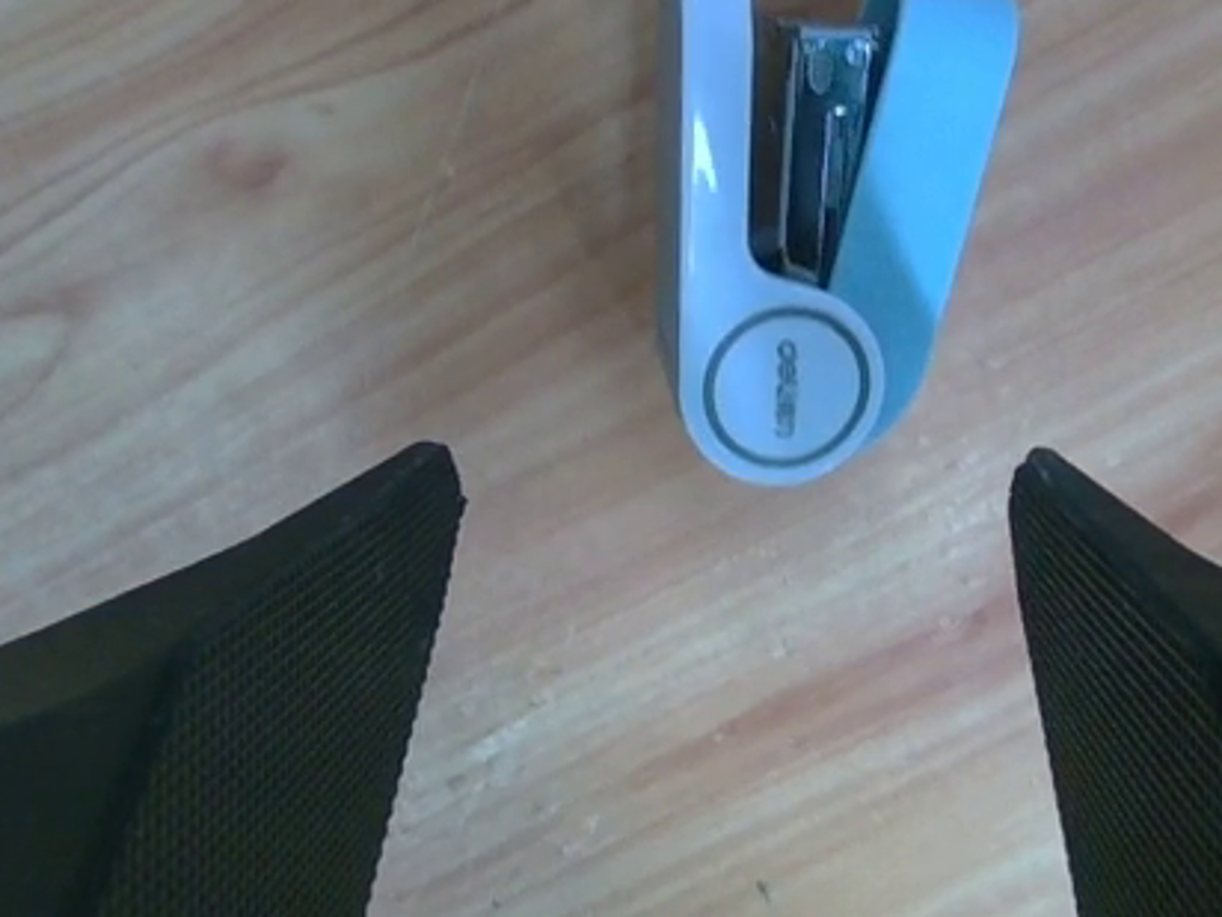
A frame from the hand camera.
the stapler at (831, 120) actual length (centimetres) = 5.7
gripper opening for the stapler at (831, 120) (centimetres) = 3.7
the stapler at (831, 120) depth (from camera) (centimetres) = 15.8
